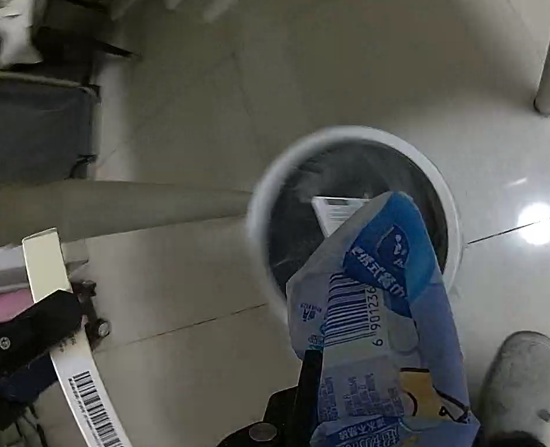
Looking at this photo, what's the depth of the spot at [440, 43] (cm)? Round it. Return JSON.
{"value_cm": 55}
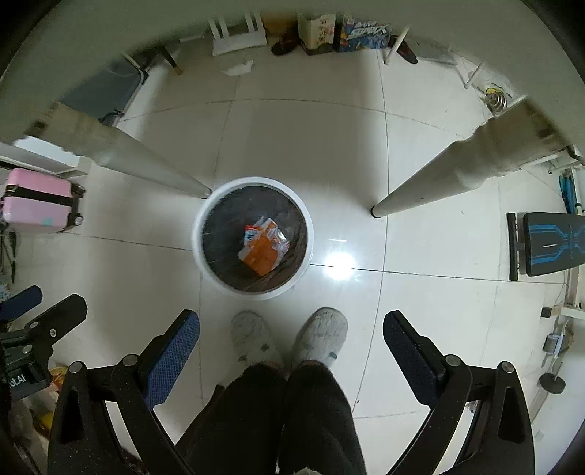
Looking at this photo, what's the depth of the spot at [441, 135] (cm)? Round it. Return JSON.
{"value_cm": 65}
